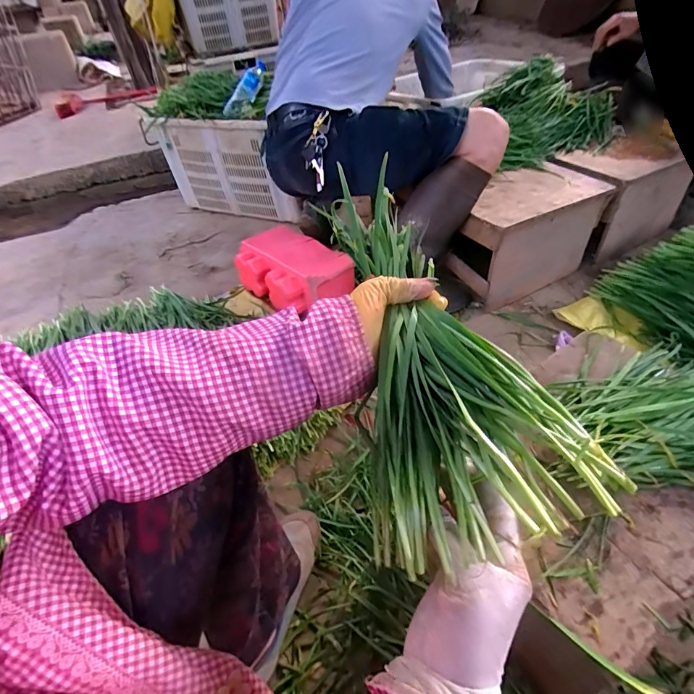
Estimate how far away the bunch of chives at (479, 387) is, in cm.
32.9
